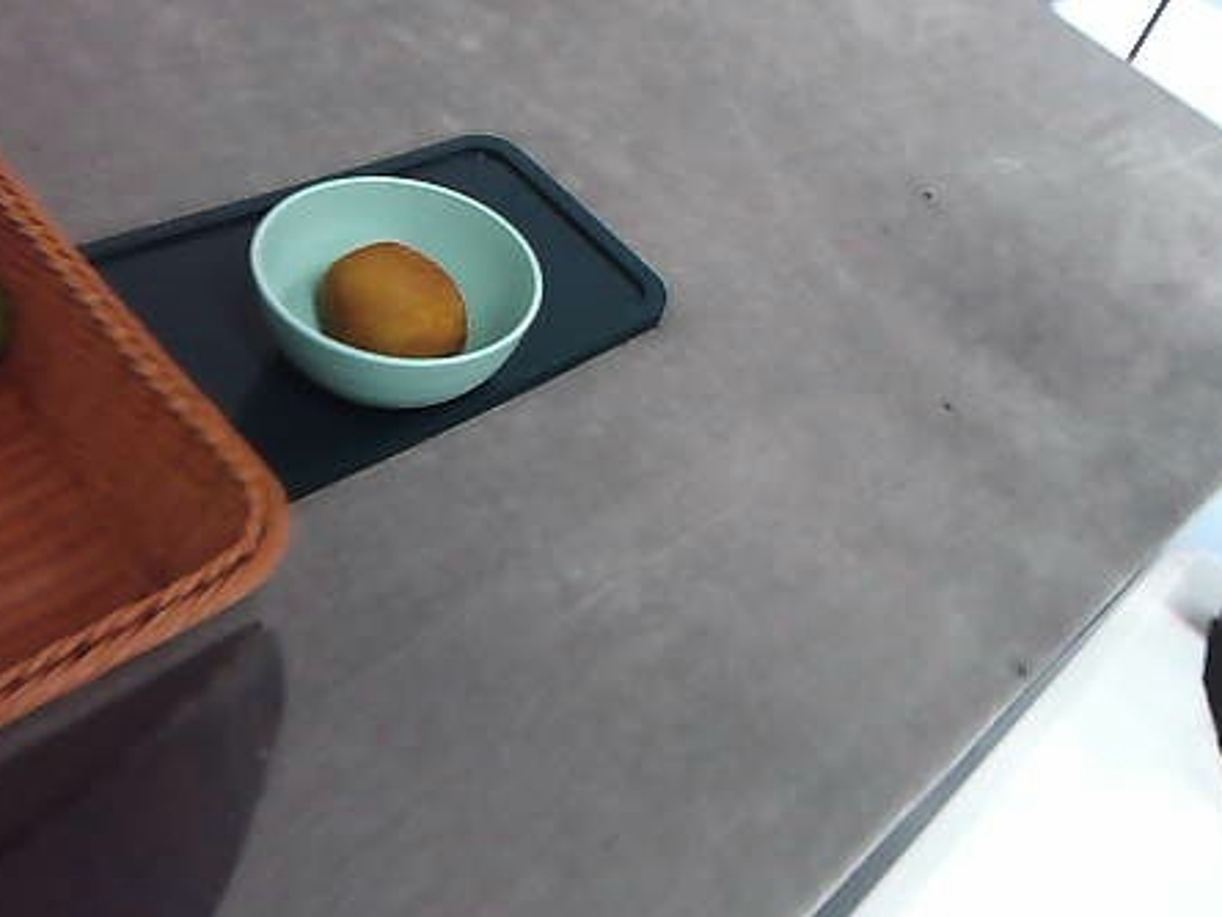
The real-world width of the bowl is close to 12 centimetres.
